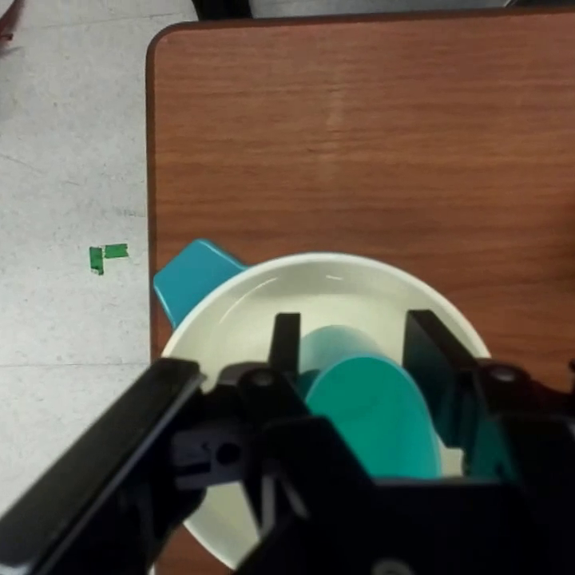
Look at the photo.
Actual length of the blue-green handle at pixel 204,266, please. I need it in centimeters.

about 3.1cm

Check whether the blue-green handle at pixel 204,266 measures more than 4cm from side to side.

nope

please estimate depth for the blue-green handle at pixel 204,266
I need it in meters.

about 0.214m

